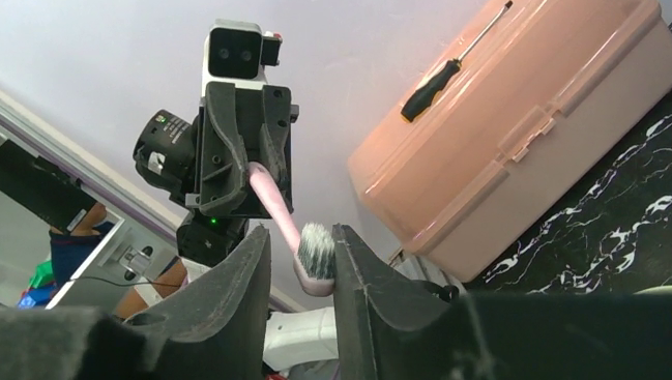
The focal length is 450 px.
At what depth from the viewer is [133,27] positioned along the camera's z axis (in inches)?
27.04

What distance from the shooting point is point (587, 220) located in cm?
56.4

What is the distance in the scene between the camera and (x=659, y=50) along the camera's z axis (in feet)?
1.815

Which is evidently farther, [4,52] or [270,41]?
[4,52]

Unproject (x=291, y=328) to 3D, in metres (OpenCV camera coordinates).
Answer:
(-0.058, 0.178, 0.579)

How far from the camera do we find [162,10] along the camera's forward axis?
2.232ft

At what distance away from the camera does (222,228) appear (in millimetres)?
430

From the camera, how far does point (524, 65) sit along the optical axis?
1.785 ft

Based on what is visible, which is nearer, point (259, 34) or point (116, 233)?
point (259, 34)

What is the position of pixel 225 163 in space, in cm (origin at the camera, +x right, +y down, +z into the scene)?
(-7.5, -1.8, 29.7)

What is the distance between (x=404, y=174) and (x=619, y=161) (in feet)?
0.885

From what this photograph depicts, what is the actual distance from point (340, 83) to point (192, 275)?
1.299 ft

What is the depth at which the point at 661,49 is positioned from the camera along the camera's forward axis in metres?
0.554

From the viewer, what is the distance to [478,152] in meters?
0.575

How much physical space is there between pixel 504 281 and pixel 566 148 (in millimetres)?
187

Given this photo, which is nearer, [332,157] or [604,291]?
[604,291]

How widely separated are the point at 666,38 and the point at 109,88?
2.590 ft

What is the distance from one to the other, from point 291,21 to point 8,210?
3.327m

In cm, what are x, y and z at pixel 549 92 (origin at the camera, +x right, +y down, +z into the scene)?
(25.7, -11.8, 55.4)

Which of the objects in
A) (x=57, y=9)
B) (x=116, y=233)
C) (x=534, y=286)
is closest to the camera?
(x=534, y=286)

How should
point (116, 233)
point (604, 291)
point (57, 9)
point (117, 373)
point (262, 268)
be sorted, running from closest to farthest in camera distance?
point (117, 373)
point (262, 268)
point (604, 291)
point (57, 9)
point (116, 233)

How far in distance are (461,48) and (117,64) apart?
21.17 inches

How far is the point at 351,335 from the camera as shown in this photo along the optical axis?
0.099 metres
